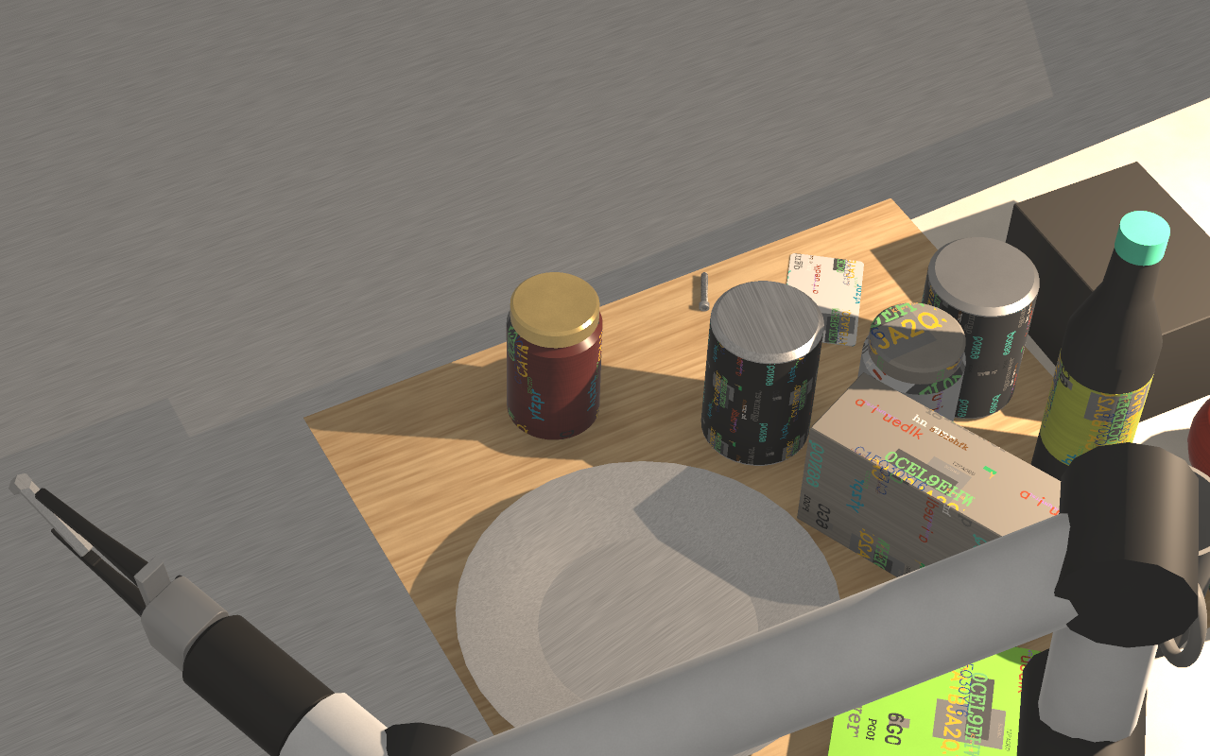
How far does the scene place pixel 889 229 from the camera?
1671 millimetres

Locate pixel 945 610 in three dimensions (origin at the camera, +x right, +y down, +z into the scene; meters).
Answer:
(0.155, 0.106, 1.017)

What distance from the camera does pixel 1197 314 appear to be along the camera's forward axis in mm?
1493

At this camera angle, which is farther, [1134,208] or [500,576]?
[1134,208]

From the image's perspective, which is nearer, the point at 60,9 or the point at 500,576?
the point at 500,576

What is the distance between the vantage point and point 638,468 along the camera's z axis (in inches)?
58.30

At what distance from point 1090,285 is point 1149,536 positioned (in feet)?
1.768

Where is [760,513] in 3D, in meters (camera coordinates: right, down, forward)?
(0.101, 0.088, 1.461)

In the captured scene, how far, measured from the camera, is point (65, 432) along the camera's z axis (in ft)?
8.170

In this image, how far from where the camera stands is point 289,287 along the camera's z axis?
8.696 feet

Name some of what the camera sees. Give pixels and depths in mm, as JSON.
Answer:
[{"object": "can", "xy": [985, 315], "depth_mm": 1465}, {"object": "card", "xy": [831, 292], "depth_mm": 1624}]

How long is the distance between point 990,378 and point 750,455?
171 millimetres

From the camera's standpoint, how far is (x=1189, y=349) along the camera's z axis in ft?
4.953

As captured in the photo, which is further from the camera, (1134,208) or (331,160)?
(331,160)

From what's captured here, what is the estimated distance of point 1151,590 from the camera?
99.6cm

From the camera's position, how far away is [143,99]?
9.413 feet

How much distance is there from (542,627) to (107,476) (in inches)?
45.40

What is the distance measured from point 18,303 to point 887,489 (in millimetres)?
1501
